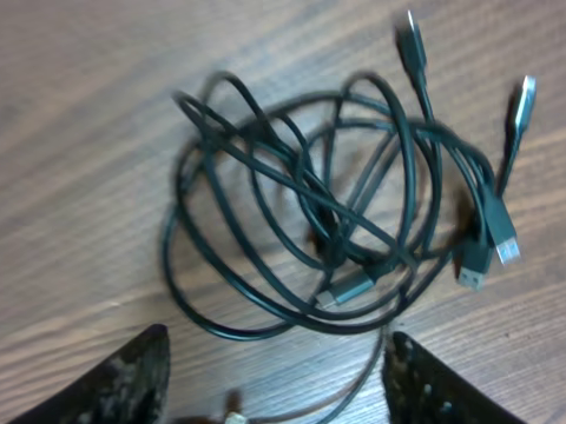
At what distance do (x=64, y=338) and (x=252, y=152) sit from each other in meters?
0.148

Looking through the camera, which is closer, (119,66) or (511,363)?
(119,66)

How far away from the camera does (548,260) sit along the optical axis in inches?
9.24

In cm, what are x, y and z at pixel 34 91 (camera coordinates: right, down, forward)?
(-13.7, -6.6, 20.9)

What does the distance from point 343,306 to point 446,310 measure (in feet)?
0.207

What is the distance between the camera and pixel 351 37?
223 mm

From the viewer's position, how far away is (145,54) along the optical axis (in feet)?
0.700

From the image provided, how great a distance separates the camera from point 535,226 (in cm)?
23.4

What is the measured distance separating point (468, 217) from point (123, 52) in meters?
0.222

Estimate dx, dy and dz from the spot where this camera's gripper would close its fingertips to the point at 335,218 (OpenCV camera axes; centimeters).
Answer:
(3.1, -3.0, 12.6)

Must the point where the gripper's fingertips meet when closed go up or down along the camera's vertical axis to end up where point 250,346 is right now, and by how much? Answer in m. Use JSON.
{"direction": "down", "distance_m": 0.044}

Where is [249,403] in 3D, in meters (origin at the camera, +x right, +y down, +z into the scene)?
(-0.020, 0.111, 0.221)

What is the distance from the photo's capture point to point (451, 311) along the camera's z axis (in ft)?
0.755

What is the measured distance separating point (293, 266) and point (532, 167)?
15.9 centimetres

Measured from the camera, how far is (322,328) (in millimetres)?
224

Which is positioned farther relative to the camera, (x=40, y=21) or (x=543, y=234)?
(x=543, y=234)

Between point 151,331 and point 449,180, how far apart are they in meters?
0.198

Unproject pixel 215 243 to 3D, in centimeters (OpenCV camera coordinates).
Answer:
(-3.9, 1.8, 21.8)

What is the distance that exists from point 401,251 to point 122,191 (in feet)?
0.535

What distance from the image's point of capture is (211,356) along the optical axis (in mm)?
219

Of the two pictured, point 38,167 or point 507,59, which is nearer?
point 38,167

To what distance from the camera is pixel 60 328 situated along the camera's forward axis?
21.2 centimetres

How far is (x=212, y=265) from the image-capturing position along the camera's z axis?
21.7 centimetres

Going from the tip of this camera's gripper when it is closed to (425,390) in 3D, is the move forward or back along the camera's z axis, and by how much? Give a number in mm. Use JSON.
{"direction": "back", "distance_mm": 25}

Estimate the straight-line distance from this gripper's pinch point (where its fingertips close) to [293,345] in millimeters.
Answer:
135
